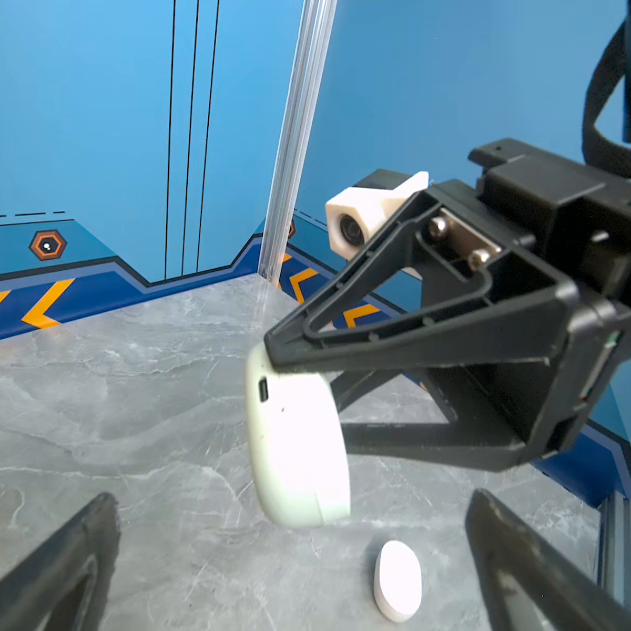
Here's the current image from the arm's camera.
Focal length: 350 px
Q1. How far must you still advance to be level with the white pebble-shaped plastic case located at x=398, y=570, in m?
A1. Around 0.135 m forward.

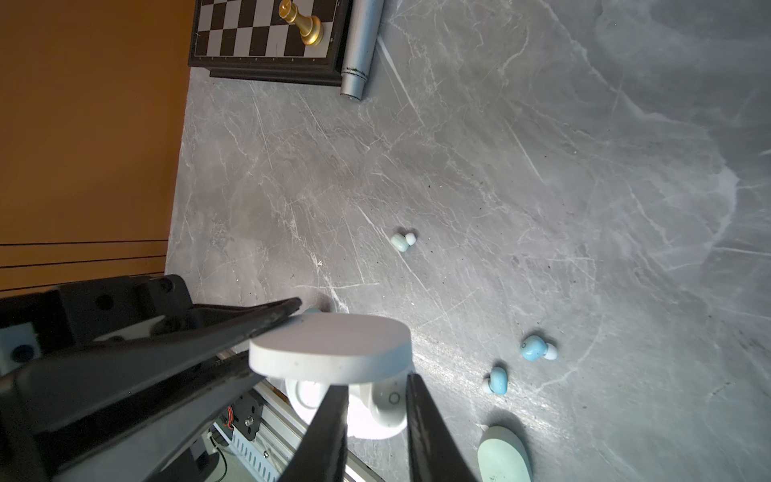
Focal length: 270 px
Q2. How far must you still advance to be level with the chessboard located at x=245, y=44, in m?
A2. Around 0.387 m forward.

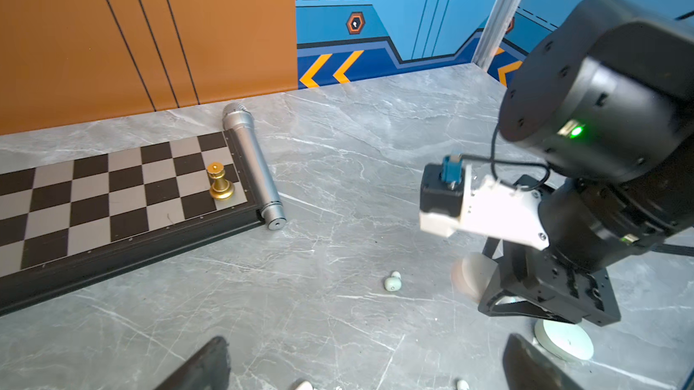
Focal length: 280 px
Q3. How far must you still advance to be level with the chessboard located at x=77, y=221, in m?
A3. Around 0.208 m forward.

